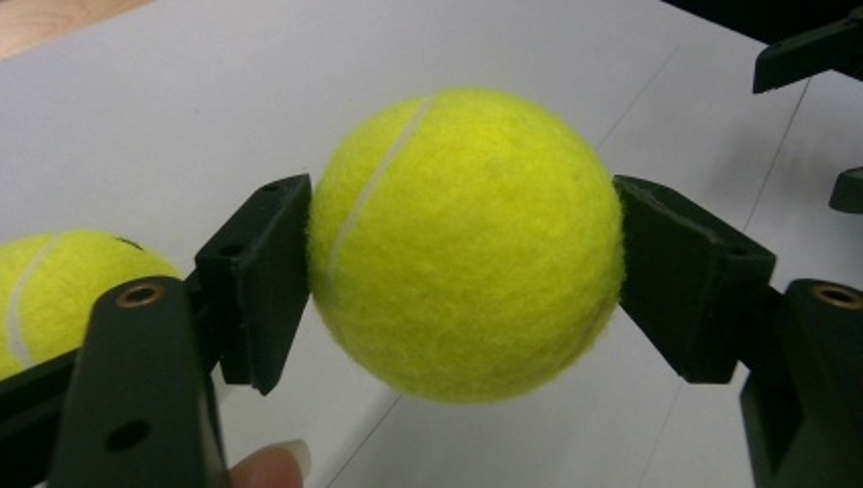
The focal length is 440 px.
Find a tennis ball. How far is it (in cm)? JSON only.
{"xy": [465, 238], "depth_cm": 7.9}
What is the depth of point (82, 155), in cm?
22.3
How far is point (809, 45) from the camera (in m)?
0.218
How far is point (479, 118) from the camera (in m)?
0.085
